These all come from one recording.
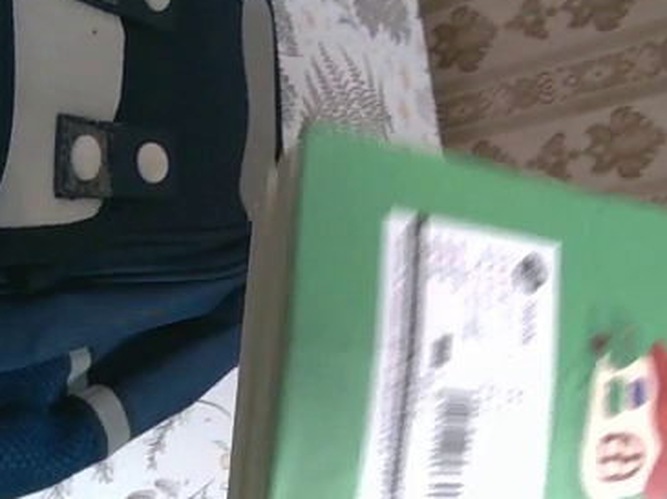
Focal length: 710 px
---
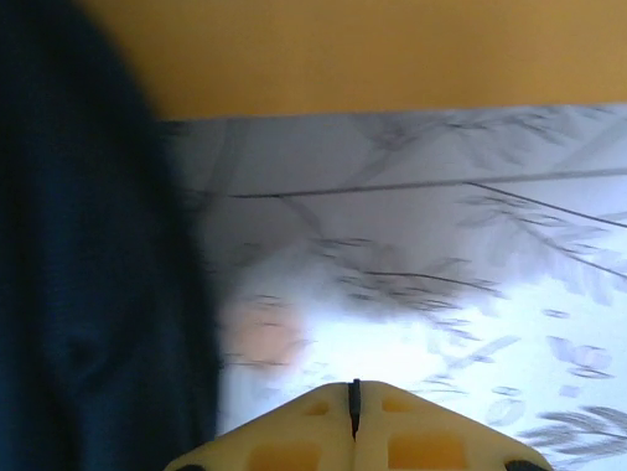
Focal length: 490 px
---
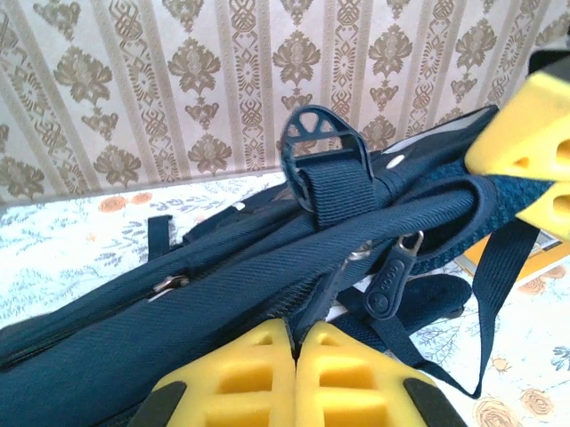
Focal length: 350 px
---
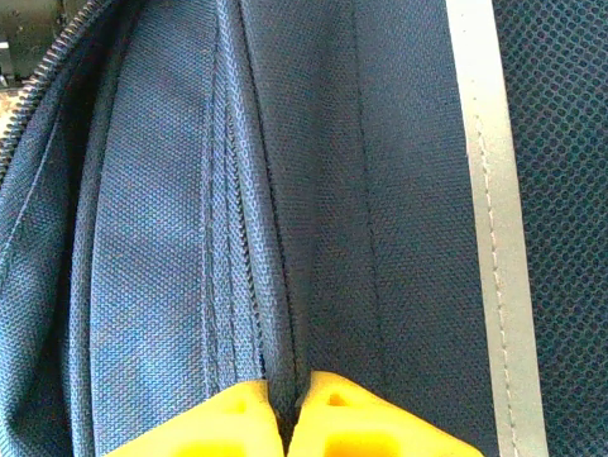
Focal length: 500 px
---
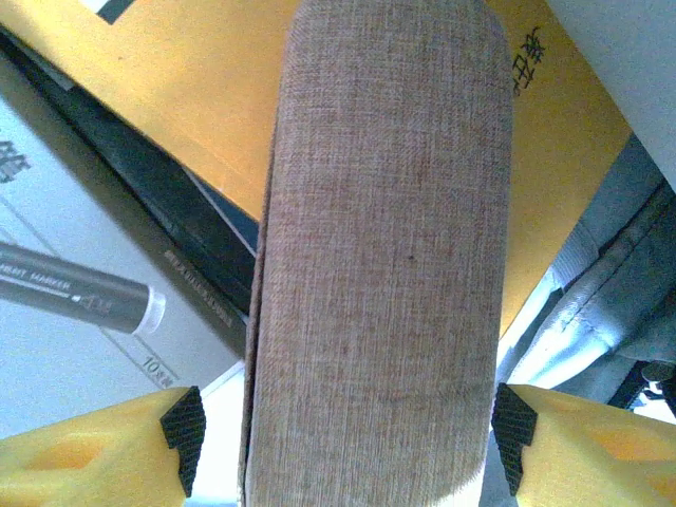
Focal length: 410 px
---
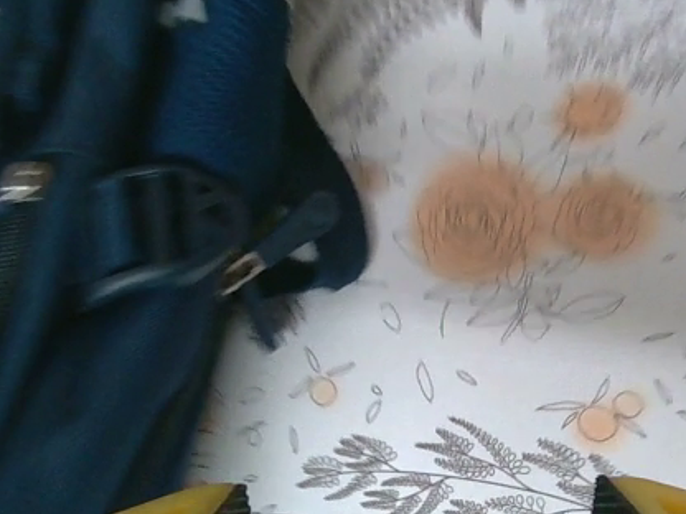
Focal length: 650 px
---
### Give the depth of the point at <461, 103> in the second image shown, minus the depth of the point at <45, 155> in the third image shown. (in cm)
-40.8 centimetres

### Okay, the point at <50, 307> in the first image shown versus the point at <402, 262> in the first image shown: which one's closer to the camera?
the point at <402, 262> in the first image shown

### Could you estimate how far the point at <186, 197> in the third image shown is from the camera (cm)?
50.7 centimetres

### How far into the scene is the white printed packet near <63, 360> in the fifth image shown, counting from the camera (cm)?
10.7 centimetres

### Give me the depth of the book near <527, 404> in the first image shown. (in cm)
13.6 centimetres

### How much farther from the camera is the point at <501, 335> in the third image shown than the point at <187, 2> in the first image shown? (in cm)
6.2 centimetres

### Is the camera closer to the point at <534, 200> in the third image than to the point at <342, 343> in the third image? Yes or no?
no

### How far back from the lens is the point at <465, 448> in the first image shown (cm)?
12.9 centimetres

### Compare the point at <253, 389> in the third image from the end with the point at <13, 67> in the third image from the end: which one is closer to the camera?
the point at <253, 389> in the third image from the end

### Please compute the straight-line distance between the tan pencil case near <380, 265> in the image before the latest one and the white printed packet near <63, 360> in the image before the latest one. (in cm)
8.8 centimetres

